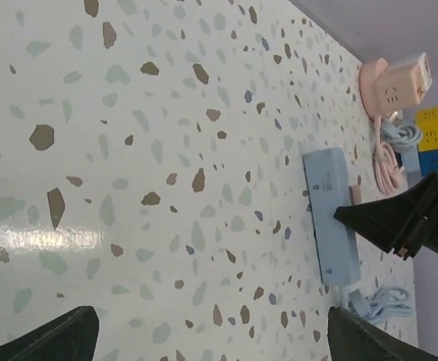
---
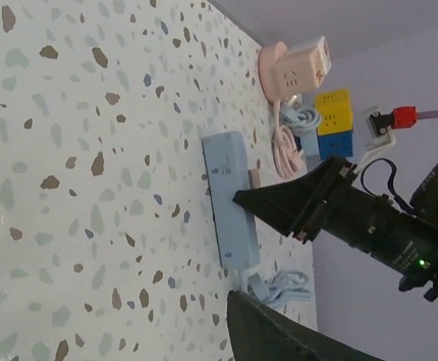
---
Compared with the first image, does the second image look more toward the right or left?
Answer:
right
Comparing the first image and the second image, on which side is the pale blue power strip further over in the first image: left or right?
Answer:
right
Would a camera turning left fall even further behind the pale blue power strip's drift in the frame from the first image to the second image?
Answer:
no
